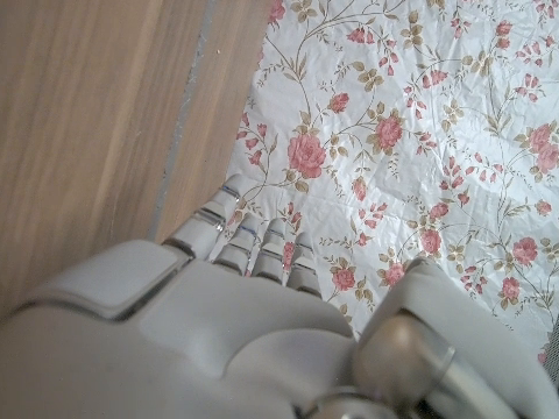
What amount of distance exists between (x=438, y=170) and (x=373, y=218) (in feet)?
0.555

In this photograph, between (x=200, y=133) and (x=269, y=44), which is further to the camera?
(x=269, y=44)

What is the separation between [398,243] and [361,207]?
0.367ft

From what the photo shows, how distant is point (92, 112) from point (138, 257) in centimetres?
10.7

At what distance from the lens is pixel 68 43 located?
0.118 meters

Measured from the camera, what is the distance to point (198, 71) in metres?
0.255

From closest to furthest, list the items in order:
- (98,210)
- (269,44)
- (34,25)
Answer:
(34,25) → (98,210) → (269,44)

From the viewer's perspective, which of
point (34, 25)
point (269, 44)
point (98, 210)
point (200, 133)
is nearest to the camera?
point (34, 25)

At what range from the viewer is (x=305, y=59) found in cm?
52.1

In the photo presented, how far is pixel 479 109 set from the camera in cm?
54.8

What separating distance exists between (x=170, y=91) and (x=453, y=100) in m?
0.581

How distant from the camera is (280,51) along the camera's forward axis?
20.34 inches

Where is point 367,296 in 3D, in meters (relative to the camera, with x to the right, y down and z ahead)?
(0.191, 0.173, 0.545)

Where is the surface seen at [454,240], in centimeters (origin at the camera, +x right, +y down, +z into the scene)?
(39.0, 6.4, 55.5)

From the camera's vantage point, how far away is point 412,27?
0.531 m

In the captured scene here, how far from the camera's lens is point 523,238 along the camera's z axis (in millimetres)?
558

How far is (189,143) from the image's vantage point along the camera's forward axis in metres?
0.282

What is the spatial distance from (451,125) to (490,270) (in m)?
0.316

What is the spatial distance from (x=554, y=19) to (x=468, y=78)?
23.3 centimetres

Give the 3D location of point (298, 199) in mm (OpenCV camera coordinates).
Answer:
(41, -18, 528)

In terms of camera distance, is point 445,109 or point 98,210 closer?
point 98,210

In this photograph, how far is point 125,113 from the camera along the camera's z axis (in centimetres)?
16.7
